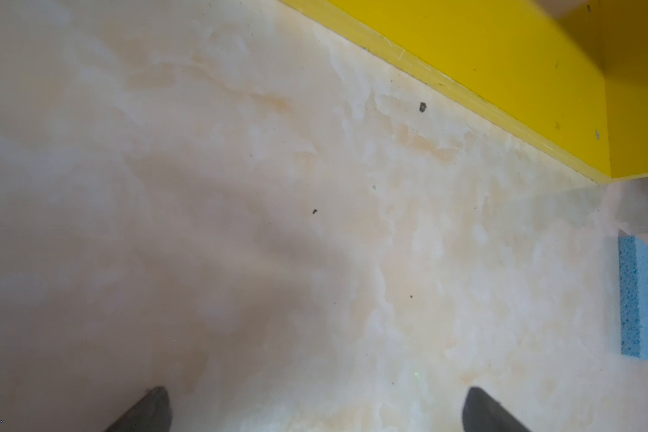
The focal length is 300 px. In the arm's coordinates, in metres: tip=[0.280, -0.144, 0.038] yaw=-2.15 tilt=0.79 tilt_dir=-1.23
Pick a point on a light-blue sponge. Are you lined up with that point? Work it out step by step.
Light-blue sponge: pixel (639, 263)
Spot straight below the gripper: (269, 377)
Offset right in the picture ~ 0.416 m
Offset up in the picture ~ 0.047 m
Picture right, in the arm's axes = (cos(yaw), sin(yaw)) = (cos(-2.15), sin(-2.15)) = (-0.547, -0.837)
Picture up, in the arm's axes = (-sin(yaw), cos(yaw)) = (0.837, -0.547)
Move = offset right * picture right + offset up * picture up = 0.416 * (-0.547, -0.837) + 0.047 * (0.837, -0.547) = (-0.188, -0.374) m
New position = tip + move = (0.280, -0.144) + (-0.188, -0.374) = (0.092, -0.518) m
Distance to move = sqrt((-0.188)**2 + (-0.374)**2) = 0.419 m
Lined up (within 0.02 m)? 0.419 >= 0.02, so no
